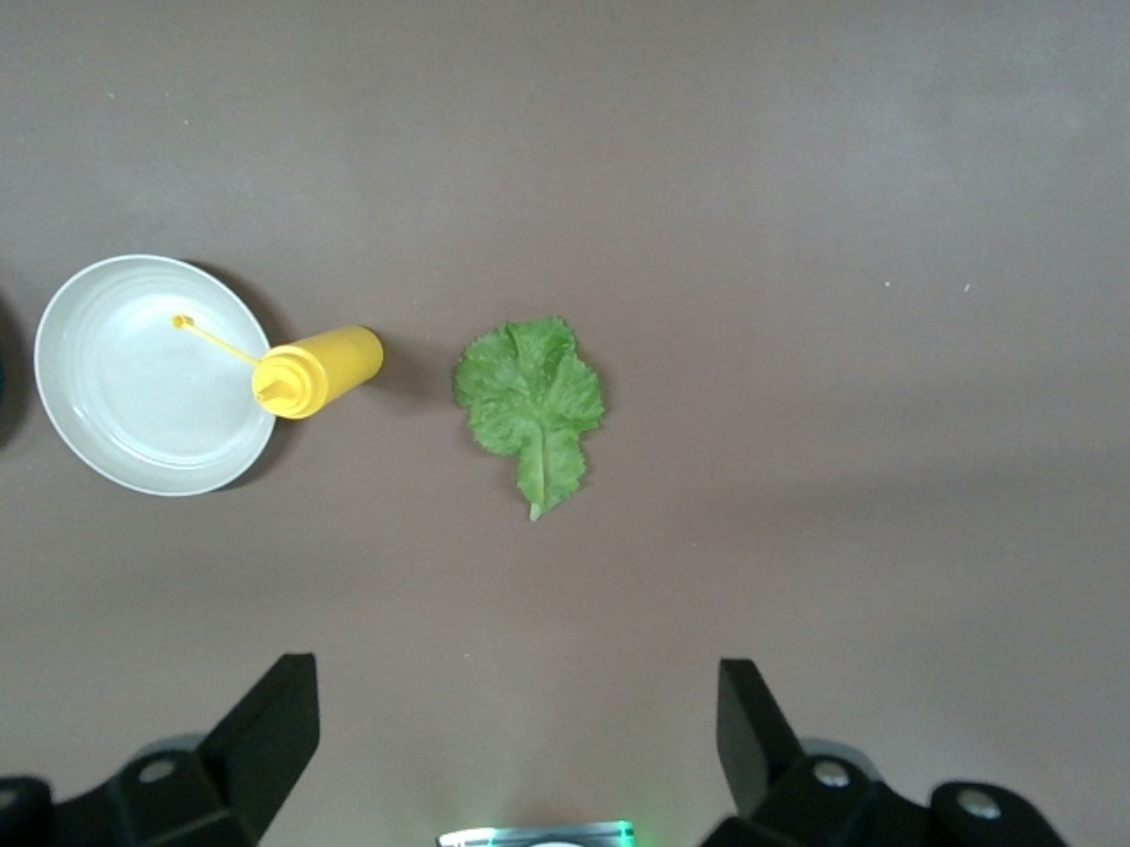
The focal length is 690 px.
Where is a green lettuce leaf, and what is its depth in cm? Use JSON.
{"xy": [530, 403], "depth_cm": 56.1}
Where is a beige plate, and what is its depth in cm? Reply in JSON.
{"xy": [126, 413], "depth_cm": 57.7}
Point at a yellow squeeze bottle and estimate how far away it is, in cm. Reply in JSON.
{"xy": [316, 373], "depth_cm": 42.9}
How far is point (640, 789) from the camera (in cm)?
66.5
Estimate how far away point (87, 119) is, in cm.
53.0
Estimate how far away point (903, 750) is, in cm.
65.1
